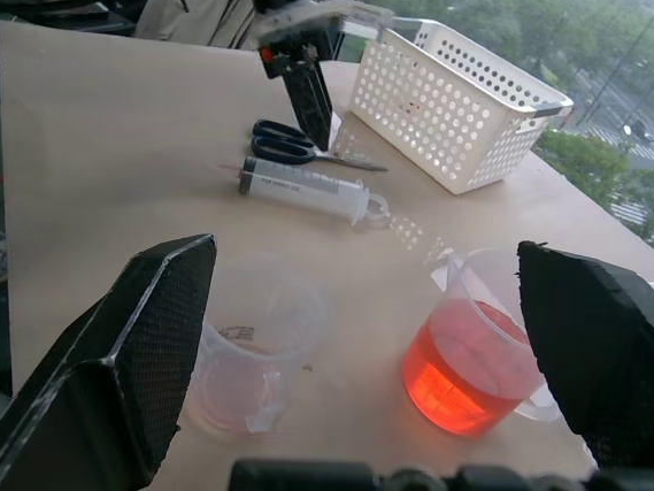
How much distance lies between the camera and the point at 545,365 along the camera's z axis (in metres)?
0.088

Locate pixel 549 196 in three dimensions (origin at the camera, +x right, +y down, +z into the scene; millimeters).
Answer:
(303, -68, 616)

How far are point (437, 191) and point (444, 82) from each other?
0.411 feet

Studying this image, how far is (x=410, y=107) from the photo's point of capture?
1.818ft

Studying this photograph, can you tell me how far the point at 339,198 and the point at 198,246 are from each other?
332mm

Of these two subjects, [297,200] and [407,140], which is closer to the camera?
[297,200]

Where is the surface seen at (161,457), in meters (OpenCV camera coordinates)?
(-0.026, 0.033, 0.071)

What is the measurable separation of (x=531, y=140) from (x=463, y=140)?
123mm

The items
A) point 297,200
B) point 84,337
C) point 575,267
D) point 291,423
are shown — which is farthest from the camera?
point 297,200

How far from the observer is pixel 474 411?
0.290 meters

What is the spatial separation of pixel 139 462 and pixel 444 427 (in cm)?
27.7

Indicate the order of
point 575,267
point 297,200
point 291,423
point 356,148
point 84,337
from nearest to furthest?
point 84,337 → point 575,267 → point 291,423 → point 297,200 → point 356,148

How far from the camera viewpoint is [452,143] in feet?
1.717

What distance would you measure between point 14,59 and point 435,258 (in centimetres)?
50.8

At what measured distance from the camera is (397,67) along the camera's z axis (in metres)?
0.553

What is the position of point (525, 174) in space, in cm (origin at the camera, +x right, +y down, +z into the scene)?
(28.4, -10.2, 64.6)

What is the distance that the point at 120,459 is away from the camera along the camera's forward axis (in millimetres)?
65

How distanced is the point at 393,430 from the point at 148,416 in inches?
10.22

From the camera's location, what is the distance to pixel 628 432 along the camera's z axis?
67 millimetres

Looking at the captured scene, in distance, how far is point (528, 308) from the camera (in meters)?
0.096

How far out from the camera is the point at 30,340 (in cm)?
27.1

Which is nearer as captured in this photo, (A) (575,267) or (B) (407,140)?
(A) (575,267)

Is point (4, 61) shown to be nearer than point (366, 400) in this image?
No
